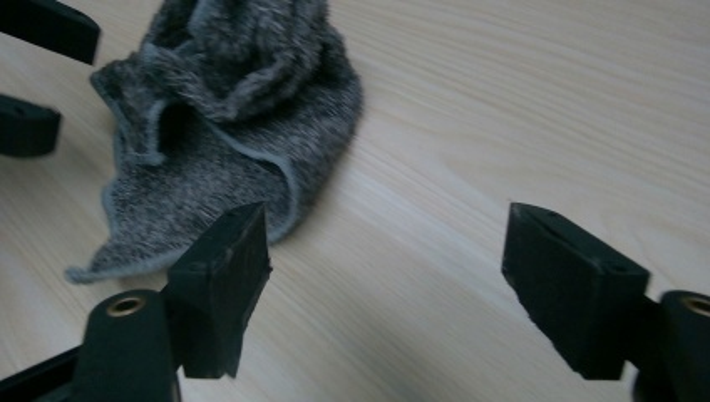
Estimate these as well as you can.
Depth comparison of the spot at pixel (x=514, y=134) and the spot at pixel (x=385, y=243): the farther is the spot at pixel (x=514, y=134).
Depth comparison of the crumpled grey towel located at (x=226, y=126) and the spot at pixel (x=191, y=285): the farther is the crumpled grey towel located at (x=226, y=126).
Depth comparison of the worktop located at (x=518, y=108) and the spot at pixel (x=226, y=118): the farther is the worktop located at (x=518, y=108).
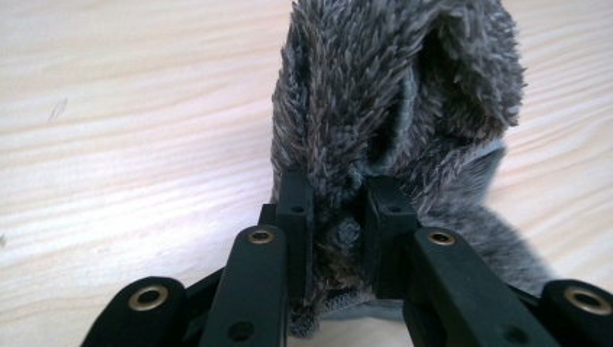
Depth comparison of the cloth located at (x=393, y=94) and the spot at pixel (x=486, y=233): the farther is the spot at pixel (x=486, y=233).
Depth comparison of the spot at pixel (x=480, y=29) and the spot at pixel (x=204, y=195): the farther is the spot at pixel (x=204, y=195).
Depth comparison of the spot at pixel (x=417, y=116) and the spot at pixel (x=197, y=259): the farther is the spot at pixel (x=197, y=259).
